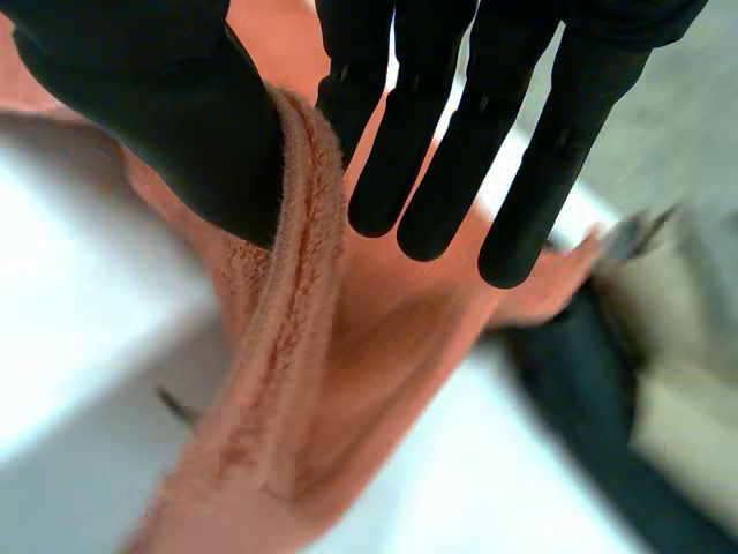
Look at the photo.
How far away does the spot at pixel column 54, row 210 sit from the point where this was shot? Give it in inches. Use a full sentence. The spot at pixel column 54, row 210 sits 7.2 in from the camera.
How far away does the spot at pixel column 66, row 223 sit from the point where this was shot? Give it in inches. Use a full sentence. The spot at pixel column 66, row 223 sits 7.1 in from the camera.
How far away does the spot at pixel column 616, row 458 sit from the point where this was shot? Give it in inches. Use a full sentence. The spot at pixel column 616, row 458 sits 8.4 in from the camera.
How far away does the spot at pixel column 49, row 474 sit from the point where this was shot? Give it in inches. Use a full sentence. The spot at pixel column 49, row 474 sits 5.1 in from the camera.
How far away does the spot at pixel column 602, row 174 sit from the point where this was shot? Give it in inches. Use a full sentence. The spot at pixel column 602, row 174 sits 23.1 in from the camera.
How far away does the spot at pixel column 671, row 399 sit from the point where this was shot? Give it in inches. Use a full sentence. The spot at pixel column 671, row 399 sits 8.3 in from the camera.
